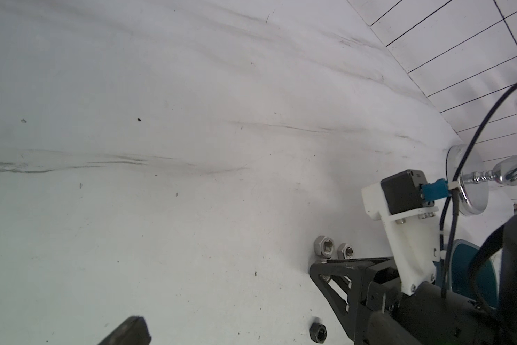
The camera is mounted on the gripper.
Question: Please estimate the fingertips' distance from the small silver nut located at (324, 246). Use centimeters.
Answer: 22.5

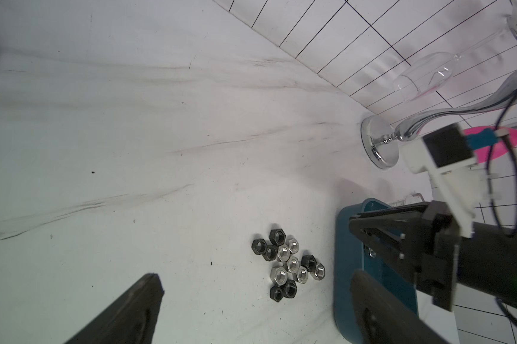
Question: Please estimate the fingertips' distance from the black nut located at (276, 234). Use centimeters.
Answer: 25.5

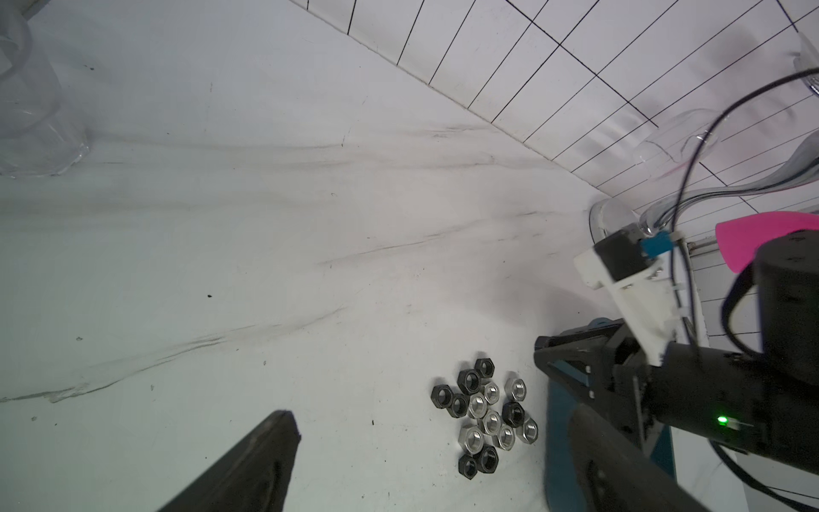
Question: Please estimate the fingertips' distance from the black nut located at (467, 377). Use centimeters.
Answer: 24.6

